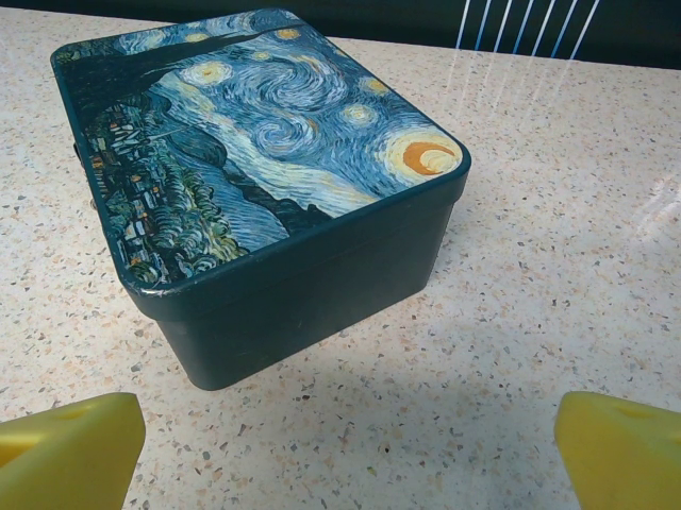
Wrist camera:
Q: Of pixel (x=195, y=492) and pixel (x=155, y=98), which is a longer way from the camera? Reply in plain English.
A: Farther: pixel (x=155, y=98)
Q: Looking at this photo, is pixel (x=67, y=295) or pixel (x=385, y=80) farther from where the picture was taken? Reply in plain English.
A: Pixel (x=385, y=80).
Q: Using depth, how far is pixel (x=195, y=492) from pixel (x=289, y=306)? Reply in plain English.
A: My estimate is 7.5 cm.
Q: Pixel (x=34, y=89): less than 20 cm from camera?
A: No.
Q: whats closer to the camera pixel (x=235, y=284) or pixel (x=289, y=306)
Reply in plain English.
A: Pixel (x=235, y=284), it seems.
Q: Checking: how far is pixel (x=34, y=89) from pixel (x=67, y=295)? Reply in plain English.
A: Roughly 21.7 cm in a straight line.
